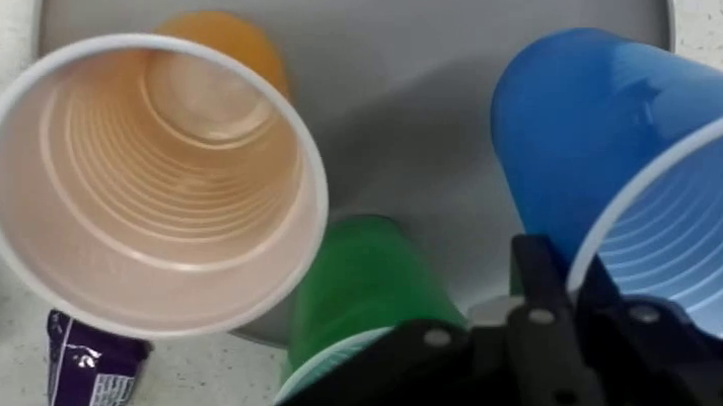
The surface at (393,337) is how far from the camera? Roughly is fine.
=> 5 inches
The orange cup at (153,183) and the green cup at (359,285): distance? Roughly is fine.
=> 3 inches
Can you tell how far the surface at (669,351) is from the camera? Roughly is fine.
=> 4 inches
Given 20 inches, is the surface at (331,306) nearer the camera than that? Answer yes or no.
=> Yes
